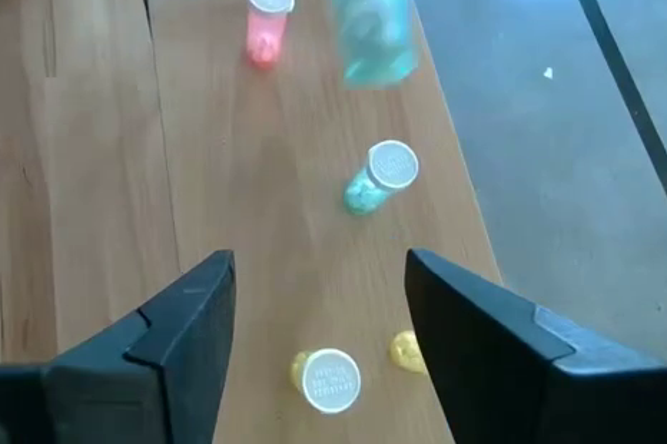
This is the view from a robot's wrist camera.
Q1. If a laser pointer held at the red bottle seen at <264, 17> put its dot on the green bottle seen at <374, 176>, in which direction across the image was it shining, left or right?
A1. right

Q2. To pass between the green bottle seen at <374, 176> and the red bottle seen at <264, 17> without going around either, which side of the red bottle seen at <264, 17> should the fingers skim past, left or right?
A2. right

